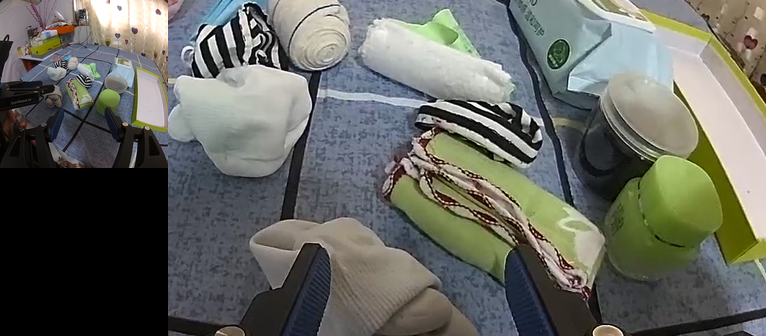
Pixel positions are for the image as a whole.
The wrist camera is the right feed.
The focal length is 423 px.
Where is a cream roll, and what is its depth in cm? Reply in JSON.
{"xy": [311, 24], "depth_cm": 25.8}
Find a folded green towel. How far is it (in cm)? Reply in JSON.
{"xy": [486, 212], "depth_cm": 19.4}
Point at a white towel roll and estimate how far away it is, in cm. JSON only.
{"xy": [434, 62], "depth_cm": 25.5}
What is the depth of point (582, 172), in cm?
26.6
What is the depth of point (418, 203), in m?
0.20
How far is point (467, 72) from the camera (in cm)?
24.9
